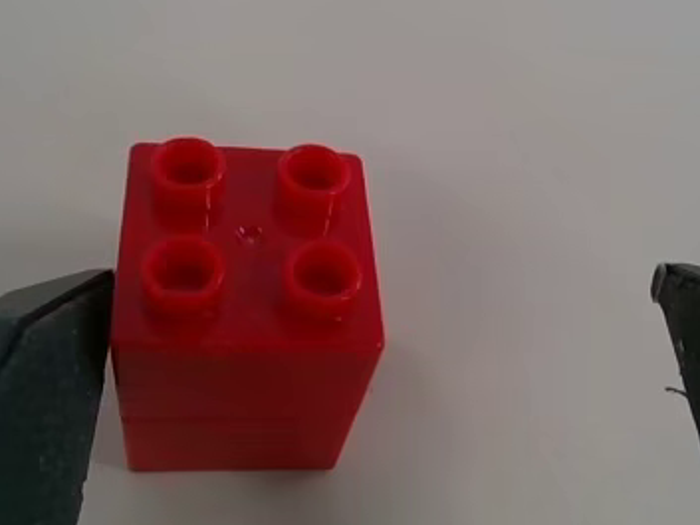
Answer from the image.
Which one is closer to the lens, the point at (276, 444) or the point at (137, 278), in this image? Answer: Going with the point at (137, 278).
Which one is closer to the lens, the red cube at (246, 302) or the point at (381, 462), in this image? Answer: Going with the red cube at (246, 302).
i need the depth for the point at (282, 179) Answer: That's 10 centimetres.
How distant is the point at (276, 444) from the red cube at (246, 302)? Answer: 3 centimetres
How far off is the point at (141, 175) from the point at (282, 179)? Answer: Looks like 2 centimetres.
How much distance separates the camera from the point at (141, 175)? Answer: 10 centimetres.
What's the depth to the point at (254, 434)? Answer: It's 11 centimetres away.
